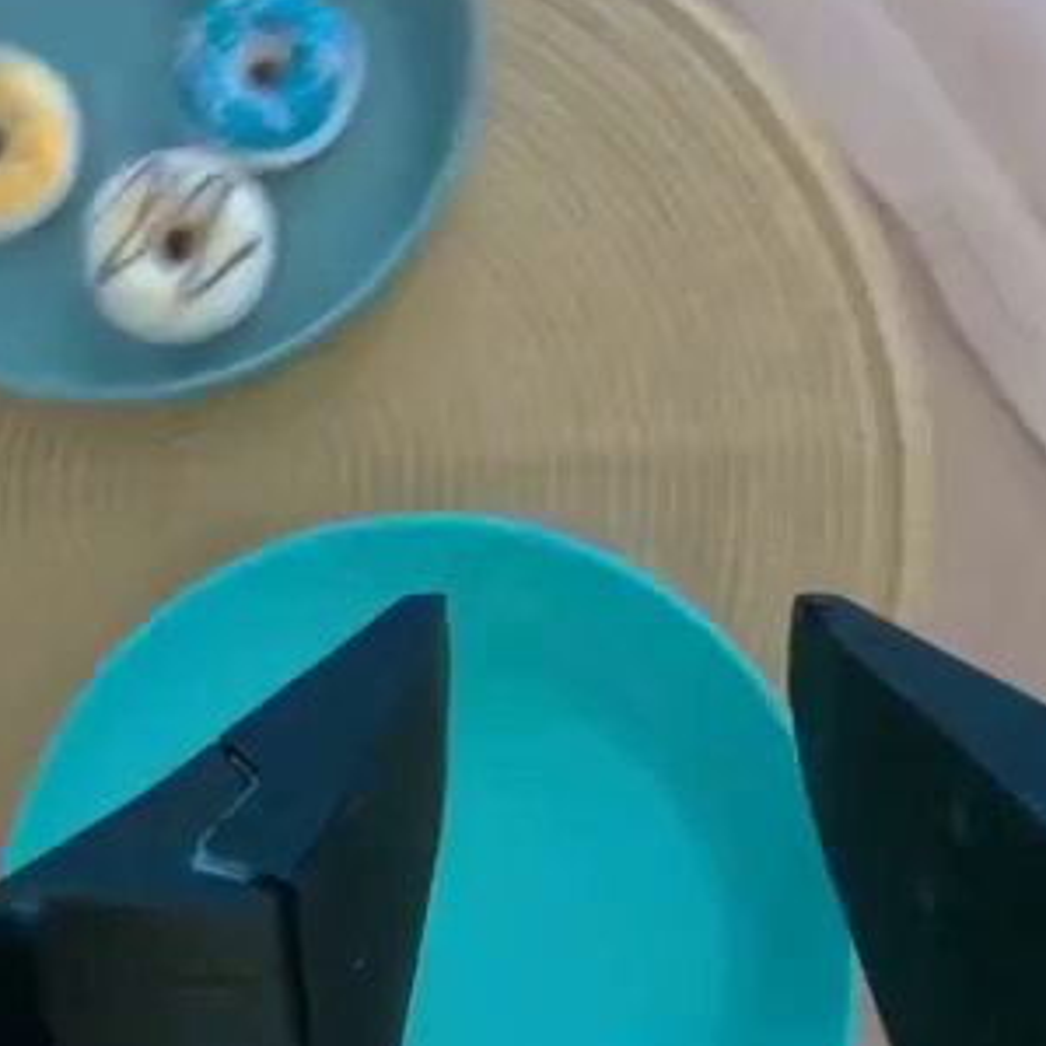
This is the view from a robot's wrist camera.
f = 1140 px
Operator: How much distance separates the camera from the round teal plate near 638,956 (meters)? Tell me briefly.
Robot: 0.279 metres or so.
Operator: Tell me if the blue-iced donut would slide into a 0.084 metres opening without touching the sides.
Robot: yes
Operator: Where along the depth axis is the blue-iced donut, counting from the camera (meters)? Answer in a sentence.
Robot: I'd say 0.294 metres.
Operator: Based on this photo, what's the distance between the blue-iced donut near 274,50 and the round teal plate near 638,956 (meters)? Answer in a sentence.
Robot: I'd say 0.247 metres.
